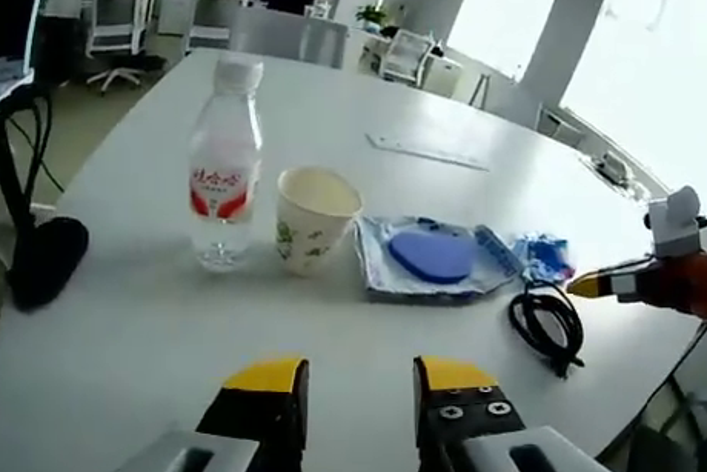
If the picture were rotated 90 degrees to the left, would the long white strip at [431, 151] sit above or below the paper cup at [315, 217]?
above
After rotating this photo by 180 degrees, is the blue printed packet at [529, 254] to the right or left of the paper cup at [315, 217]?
left
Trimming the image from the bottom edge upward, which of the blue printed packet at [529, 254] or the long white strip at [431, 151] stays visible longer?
the long white strip
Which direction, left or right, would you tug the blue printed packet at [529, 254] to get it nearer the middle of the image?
left
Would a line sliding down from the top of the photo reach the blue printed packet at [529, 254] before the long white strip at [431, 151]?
no
